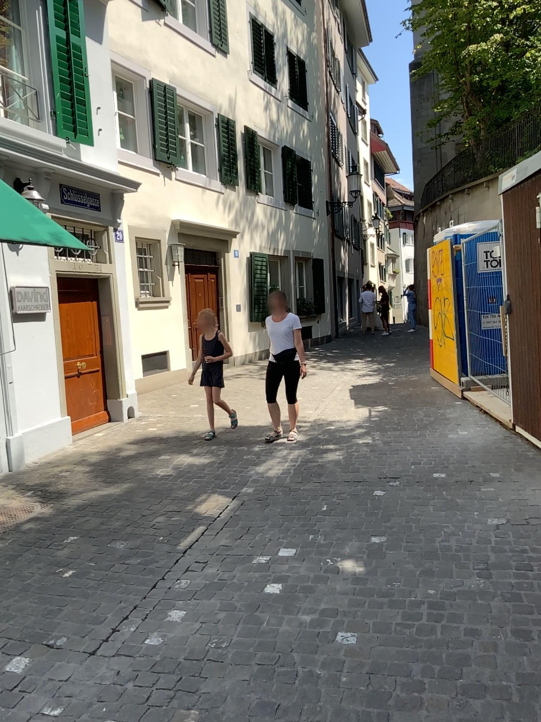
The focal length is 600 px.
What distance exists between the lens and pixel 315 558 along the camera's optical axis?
3.55 metres

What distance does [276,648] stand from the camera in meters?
2.67

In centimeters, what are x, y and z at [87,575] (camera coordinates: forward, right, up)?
(353, -108, -127)

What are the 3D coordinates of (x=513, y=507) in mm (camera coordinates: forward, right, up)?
(4012, 1609, -991)

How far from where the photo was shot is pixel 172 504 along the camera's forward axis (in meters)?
4.64

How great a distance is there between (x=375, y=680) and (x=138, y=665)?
1024 millimetres

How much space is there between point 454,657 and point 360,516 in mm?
1651

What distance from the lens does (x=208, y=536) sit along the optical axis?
401cm

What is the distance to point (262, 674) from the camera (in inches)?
98.4

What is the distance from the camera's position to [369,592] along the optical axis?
309cm

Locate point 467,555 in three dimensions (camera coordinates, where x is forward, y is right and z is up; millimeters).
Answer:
(3385, 1104, -1106)

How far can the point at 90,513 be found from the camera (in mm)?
4539

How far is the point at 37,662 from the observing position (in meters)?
2.70

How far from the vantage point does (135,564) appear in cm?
365
